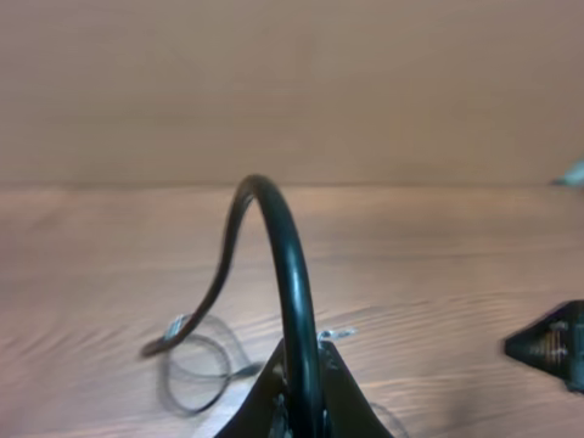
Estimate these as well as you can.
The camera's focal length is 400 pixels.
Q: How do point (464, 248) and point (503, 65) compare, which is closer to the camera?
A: point (503, 65)
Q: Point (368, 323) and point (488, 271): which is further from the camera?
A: point (488, 271)
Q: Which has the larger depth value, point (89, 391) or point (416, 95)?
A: point (416, 95)
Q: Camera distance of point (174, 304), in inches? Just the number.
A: 23.6
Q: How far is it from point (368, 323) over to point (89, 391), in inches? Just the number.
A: 16.0
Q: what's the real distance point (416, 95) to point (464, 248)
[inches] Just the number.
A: 12.7
